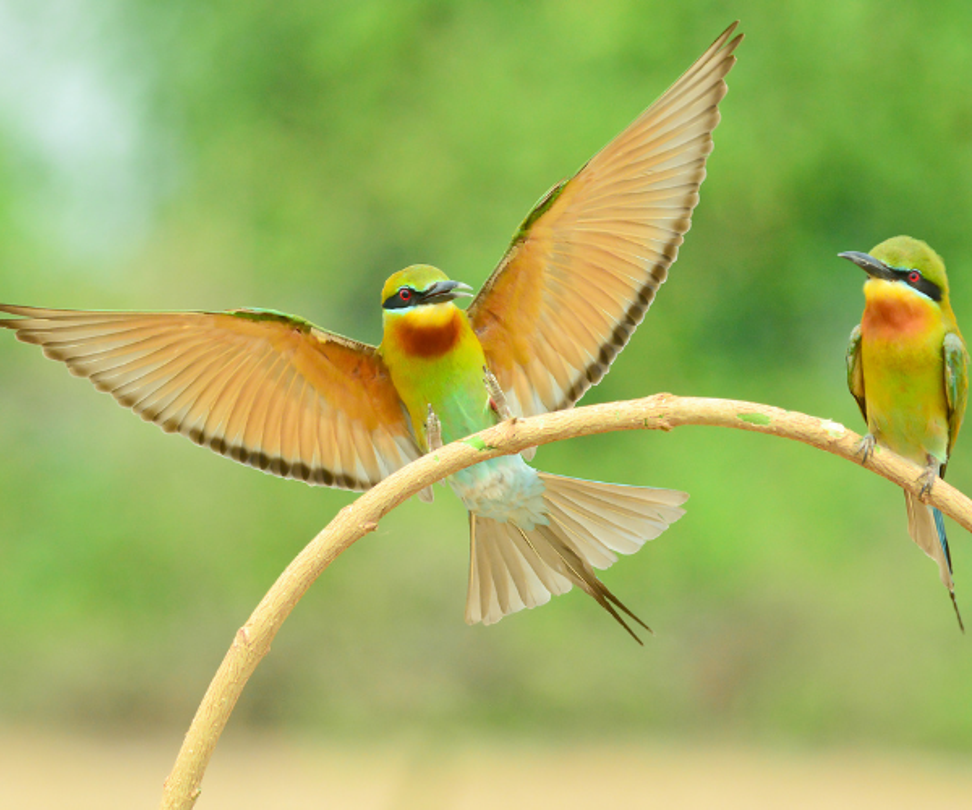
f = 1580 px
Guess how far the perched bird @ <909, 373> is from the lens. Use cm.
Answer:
Approximately 54.1 centimeters
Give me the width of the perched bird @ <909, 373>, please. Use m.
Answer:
Approximately 0.041 meters
